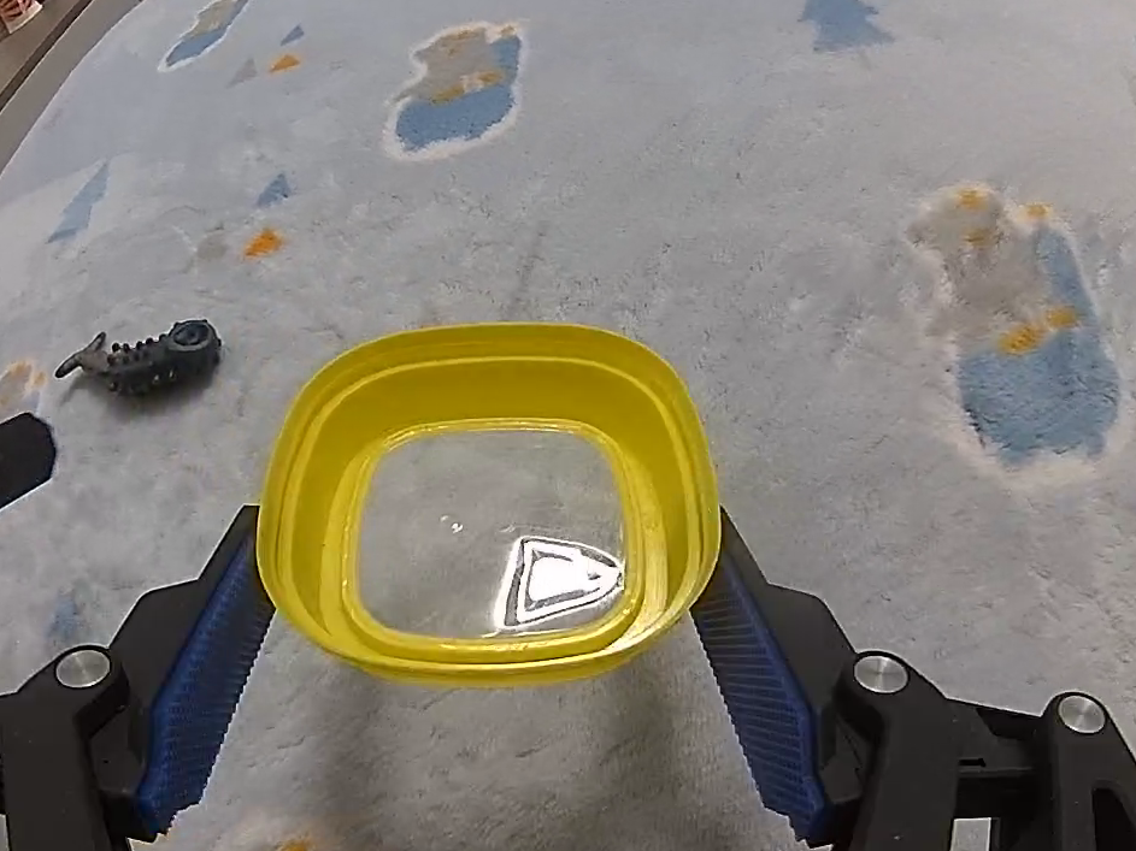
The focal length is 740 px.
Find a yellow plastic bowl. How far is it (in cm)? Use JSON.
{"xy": [581, 380], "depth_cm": 13.6}
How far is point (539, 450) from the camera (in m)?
0.173
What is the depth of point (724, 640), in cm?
9.6
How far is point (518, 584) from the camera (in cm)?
15.5
